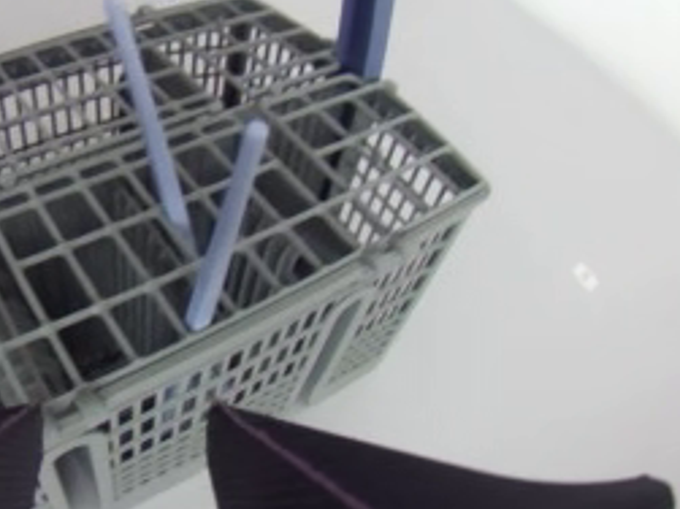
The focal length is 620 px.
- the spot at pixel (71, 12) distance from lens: 44.1cm
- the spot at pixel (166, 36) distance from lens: 22.9cm
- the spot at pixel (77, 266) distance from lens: 14.8cm
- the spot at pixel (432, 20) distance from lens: 56.4cm
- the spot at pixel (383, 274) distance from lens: 18.9cm
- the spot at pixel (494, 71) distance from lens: 52.5cm
